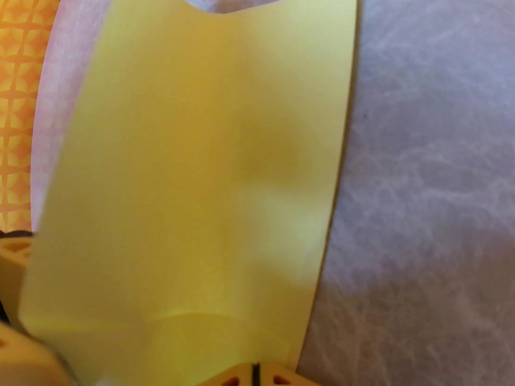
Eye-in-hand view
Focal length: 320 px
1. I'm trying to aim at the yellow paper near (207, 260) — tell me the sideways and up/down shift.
Left by 1.6 cm, then up by 2.6 cm
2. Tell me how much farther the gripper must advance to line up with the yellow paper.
2.3 cm
